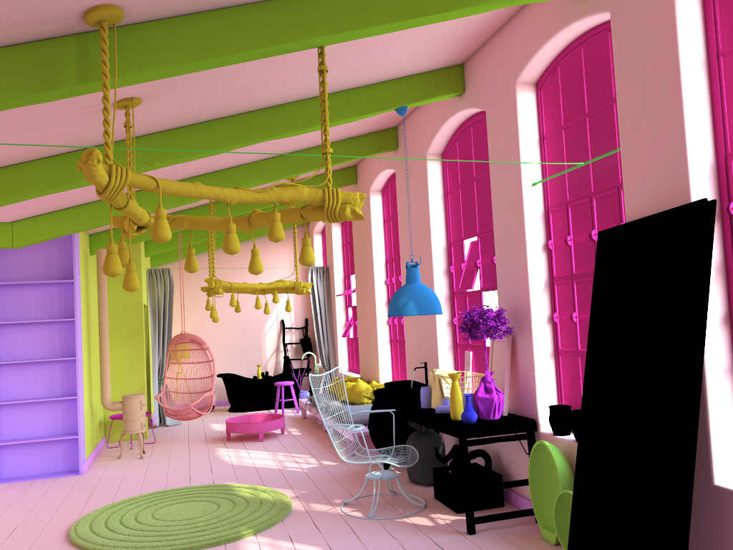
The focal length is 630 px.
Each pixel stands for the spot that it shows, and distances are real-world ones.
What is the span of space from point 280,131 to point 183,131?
0.84 metres

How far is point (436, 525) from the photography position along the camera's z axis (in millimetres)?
5125

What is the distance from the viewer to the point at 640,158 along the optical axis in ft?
12.7

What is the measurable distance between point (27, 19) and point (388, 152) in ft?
18.2

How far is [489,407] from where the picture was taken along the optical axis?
517cm

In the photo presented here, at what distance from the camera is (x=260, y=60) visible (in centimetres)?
451

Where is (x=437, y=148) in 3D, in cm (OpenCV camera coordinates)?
(81, -152, 720)

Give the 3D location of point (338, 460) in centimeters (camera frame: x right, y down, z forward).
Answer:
(-34, 215, 763)

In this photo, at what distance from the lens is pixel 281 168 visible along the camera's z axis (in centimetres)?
771

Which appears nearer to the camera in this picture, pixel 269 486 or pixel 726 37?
pixel 726 37

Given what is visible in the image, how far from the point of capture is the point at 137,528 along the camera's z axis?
528 cm

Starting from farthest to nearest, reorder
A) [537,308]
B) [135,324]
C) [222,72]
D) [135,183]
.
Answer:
[135,324] → [537,308] → [222,72] → [135,183]

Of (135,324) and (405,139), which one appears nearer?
(405,139)

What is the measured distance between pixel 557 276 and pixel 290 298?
9349 mm

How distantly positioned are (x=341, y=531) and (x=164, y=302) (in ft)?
24.1

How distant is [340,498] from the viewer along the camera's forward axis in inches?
238

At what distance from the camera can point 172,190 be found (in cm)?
331

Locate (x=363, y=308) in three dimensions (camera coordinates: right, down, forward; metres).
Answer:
(-0.04, 0.41, 9.99)

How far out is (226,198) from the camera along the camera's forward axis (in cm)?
350

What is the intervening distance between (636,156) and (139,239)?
23.5ft

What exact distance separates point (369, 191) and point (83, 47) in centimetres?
634

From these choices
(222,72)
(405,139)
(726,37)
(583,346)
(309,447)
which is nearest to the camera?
(726,37)

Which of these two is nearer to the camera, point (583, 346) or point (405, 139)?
point (583, 346)
